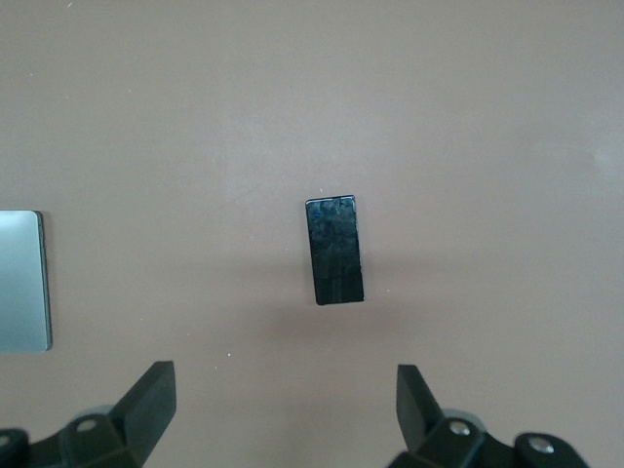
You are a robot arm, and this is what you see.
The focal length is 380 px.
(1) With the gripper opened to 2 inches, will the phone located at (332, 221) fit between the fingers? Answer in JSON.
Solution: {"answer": false}
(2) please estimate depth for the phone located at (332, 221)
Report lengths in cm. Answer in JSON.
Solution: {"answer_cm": 54.8}
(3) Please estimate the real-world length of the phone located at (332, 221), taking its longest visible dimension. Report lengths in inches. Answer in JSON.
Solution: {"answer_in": 6.1}
